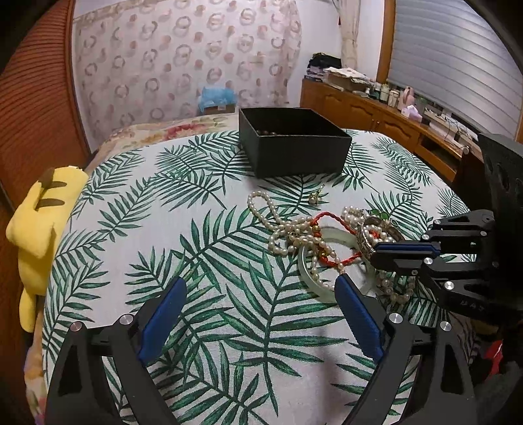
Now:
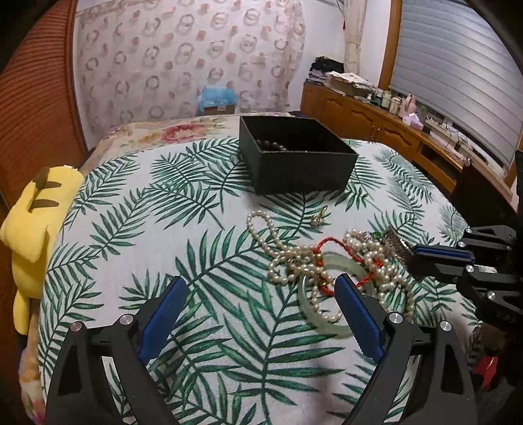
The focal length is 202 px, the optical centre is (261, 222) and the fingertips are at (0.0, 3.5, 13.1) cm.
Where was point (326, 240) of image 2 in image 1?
[322, 215]
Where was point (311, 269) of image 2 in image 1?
[310, 239]
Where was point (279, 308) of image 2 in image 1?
[280, 278]
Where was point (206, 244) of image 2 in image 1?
[209, 222]
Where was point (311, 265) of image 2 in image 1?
[309, 236]
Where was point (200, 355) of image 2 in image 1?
[202, 325]
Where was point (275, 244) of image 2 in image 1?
[274, 220]
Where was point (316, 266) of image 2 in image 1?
[315, 236]
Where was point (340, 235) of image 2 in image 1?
[338, 212]
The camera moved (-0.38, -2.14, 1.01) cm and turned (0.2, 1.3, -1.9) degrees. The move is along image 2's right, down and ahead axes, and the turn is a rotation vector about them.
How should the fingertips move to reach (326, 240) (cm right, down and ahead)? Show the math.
Same point in image 1: (322, 215)
Lens distortion: too large to triangulate
Estimated depth: about 17.7 cm
Right of the camera: about 5.9 cm
Down from the camera: about 1.7 cm
Offset = (right, down, depth) - fingertips = (5.9, 1.7, 17.7) - (0.0, 3.5, 13.1) = (5.9, -1.8, 4.6) cm
Would the fingertips close on that exact spot? no
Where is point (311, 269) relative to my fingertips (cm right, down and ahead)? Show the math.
Same point in image 1: (310, 239)
Lens distortion: small
Corrected for the turn = (310, 239) rotated by (-0.2, -1.3, 1.9) degrees = (305, 241)
Parallax in y = 241 - 269 = -28 px
Pixels from centre = 241 - 222 = 19 px
Depth = (focal length * move down - pixels from centre * move ahead) / parallax = (202 * (-2.14) - 19 * 1.01) / (-28) = (-432.28 - 19.19) / (-28) = -451.47 / (-28) = 16.1 cm
Right of the camera: about 4.2 cm
Down from the camera: about 3.9 cm
Offset = (right, down, depth) - fingertips = (4.2, 3.9, 16.1) - (0.0, 3.5, 13.1) = (4.2, 0.4, 3.0) cm
Would the fingertips close on that exact spot? no
